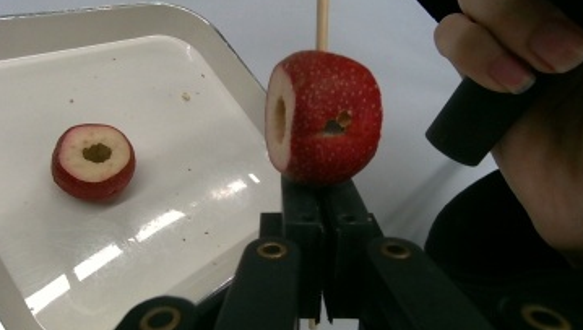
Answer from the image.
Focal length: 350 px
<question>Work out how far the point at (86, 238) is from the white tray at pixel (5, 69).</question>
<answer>Taking depth into account, the point at (86, 238) and the white tray at pixel (5, 69) are 89 mm apart.</answer>
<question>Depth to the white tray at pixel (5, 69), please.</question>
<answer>Looking through the camera, the white tray at pixel (5, 69) is about 155 mm away.</answer>
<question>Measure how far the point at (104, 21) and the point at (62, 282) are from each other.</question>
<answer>Taking depth into account, the point at (104, 21) and the point at (62, 282) are 132 mm apart.</answer>
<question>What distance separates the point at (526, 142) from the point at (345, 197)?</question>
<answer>The Euclidean distance from the point at (526, 142) to the point at (345, 197) measures 97 mm.</answer>
